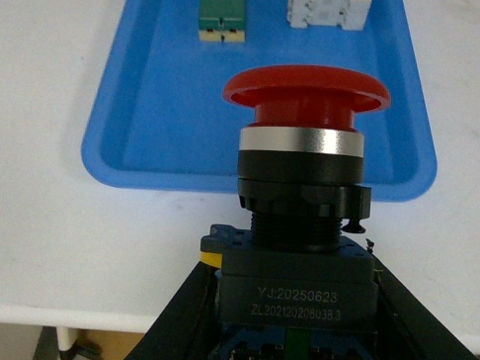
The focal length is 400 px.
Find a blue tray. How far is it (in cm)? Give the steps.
Pixel: (163, 131)
Edge pixels: (110, 52), (416, 67)
Size in pixels = sqrt((416 - 110)^2 + (67 - 52)^2) = 306 px
True size ≈ 26.3 cm
Depth = focal length * true size / size in pixels = 400 * 26.3 / 306 = 34.4 cm
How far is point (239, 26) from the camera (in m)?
0.369
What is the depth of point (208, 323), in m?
0.075
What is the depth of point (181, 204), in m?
0.305
